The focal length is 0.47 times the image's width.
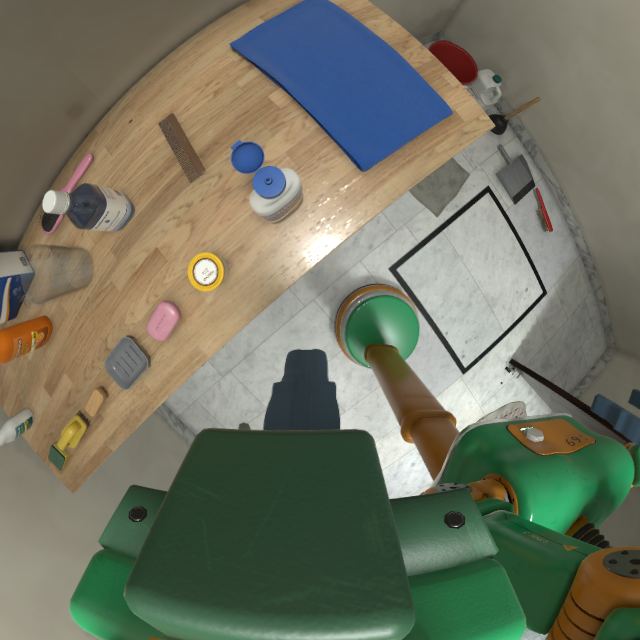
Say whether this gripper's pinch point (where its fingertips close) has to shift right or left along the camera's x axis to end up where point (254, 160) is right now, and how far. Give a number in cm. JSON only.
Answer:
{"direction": "left", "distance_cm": 7.2}

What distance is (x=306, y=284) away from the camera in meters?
1.466

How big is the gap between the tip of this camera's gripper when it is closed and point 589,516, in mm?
419

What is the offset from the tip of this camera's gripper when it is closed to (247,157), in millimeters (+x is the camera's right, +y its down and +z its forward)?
(-79, -218, 146)

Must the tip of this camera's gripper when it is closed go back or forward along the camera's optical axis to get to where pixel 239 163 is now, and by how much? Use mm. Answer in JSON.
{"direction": "forward", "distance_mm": 147}

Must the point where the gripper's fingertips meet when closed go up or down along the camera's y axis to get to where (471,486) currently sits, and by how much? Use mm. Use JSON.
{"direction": "down", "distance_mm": 161}

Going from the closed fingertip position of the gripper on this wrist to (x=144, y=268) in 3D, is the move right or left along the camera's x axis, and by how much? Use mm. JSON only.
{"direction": "left", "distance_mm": 357}

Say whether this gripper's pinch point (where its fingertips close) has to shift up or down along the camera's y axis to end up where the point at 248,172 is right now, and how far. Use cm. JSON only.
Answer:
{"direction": "up", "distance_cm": 20.0}

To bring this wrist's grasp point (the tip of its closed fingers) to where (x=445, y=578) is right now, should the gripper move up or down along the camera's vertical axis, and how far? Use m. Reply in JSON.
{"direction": "down", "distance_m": 0.020}

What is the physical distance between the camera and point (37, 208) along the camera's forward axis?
49.1cm

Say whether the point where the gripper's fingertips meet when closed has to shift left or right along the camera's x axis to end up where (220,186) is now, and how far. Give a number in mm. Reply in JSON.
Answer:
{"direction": "left", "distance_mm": 184}

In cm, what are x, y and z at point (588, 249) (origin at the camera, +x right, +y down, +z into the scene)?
(174.9, -45.9, 134.9)

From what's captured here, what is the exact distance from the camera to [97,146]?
47.1cm

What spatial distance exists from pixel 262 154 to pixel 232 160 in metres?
0.037

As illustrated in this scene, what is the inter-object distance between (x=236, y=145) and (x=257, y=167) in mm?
40

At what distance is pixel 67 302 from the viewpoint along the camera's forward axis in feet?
1.798

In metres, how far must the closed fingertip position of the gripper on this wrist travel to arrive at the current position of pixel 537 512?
0.282

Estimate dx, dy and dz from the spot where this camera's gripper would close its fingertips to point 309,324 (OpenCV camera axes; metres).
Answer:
(-0.046, -0.001, 1.344)

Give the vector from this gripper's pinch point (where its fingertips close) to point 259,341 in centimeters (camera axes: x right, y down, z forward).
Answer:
(-30.7, 8.7, 135.7)

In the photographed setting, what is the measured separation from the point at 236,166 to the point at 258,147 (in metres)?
0.035
